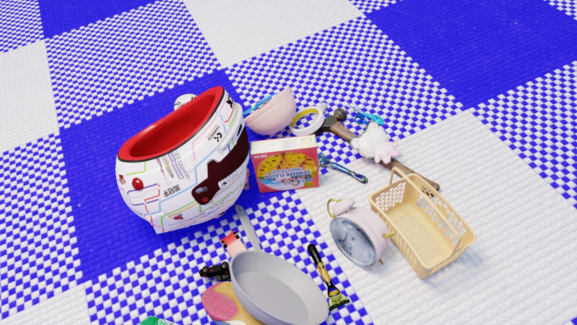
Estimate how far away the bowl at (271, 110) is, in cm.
104.8
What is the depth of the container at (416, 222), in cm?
80.1
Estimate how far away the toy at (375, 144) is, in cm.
96.4
